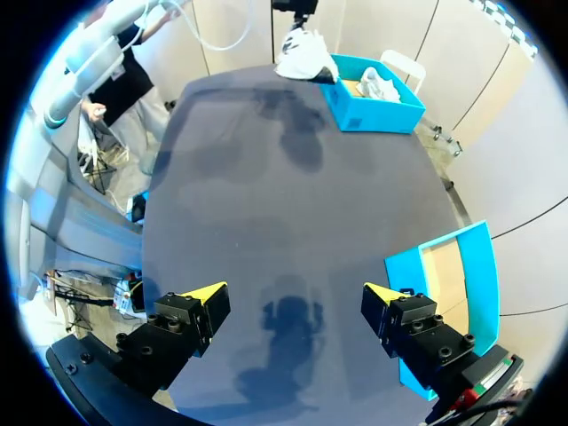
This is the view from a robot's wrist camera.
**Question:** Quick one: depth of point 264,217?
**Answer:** around 441mm

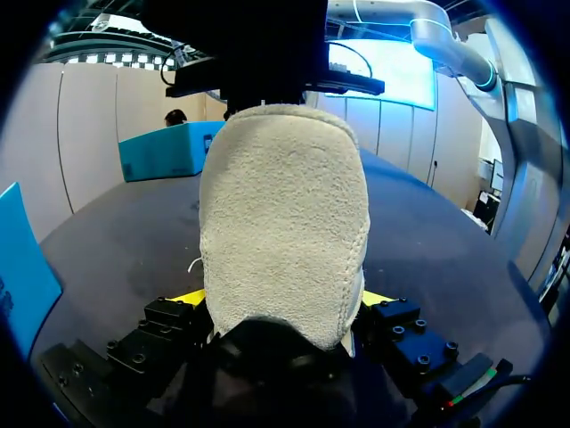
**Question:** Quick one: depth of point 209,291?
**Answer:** around 75mm

